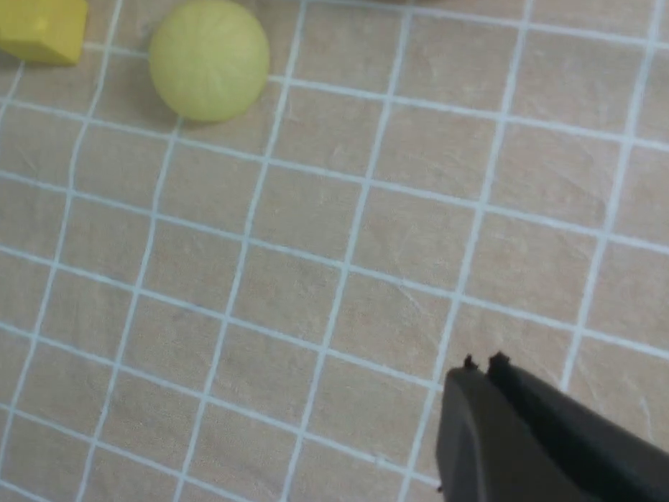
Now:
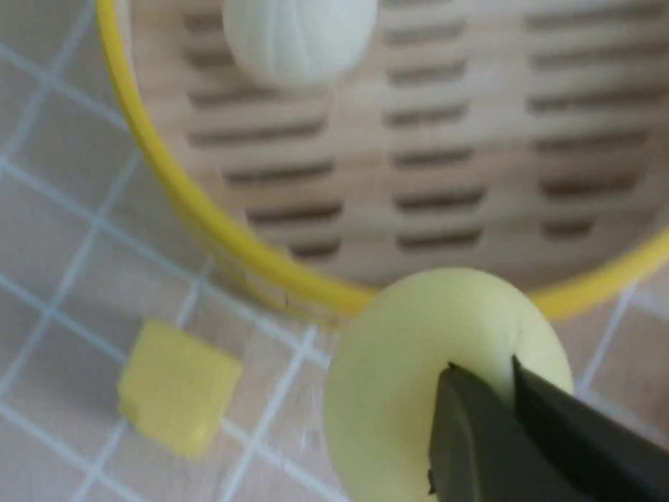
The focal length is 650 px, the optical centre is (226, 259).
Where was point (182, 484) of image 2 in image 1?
[66, 93]
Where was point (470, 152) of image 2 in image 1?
out of view
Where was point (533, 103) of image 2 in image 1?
out of view
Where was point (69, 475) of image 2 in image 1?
out of view
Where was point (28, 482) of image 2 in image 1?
out of view
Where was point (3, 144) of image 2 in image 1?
out of view
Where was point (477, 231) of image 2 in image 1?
out of view
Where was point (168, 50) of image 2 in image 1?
out of view
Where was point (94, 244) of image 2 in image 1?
out of view
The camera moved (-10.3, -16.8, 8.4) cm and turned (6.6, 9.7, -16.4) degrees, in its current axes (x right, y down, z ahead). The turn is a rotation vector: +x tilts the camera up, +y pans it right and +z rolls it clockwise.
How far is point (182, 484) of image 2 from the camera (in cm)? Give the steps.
Same point in image 1: (66, 93)
Lens distortion: small
With the camera's turn undone = (66, 93) rotated by (-6.6, -9.7, 16.4) degrees = (-4, 109)
Disparity in y = 109 - 484 = -375 px
Pixels from centre = 109 - 259 = -150 px
Depth = (focal length · move down - pixels from centre · move ahead) / disparity = (650 · (-16.8) - (-150) · 8.4) / (-375) = (-10920 - (-1260)) / (-375) = -9660 / (-375) = 25.8 cm
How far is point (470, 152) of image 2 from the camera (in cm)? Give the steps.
Same point in image 1: out of view, so can't triangulate
Depth ≈ 24.0 cm
